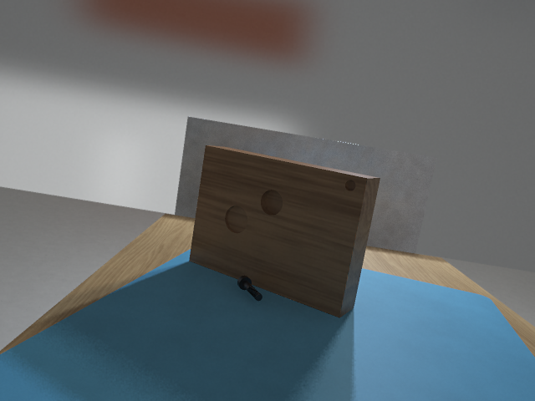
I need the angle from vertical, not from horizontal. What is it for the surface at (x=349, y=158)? 0°
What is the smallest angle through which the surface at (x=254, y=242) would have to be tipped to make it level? 90°
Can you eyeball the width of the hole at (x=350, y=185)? 0.4 inches
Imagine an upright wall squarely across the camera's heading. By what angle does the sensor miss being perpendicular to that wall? 81°
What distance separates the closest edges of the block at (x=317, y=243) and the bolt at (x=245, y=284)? 0.5 inches
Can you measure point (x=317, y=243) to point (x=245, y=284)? 3.7 inches
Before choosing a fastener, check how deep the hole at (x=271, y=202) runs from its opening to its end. 0.4 inches
